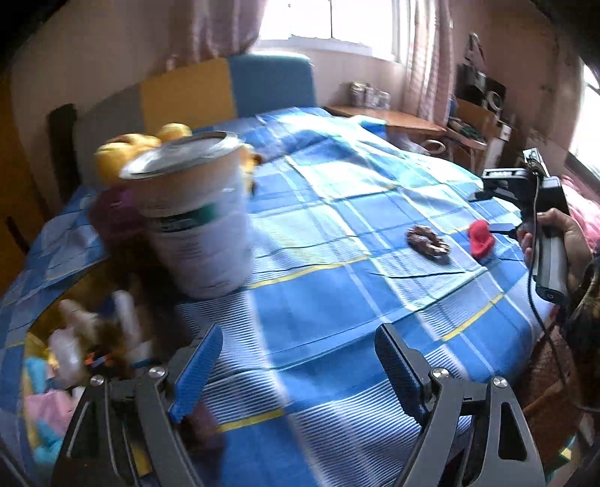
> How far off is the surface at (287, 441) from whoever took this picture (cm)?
15.1
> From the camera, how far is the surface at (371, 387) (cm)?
18.5
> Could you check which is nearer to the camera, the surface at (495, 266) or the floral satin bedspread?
not in view
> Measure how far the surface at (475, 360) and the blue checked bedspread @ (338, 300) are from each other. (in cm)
18.3
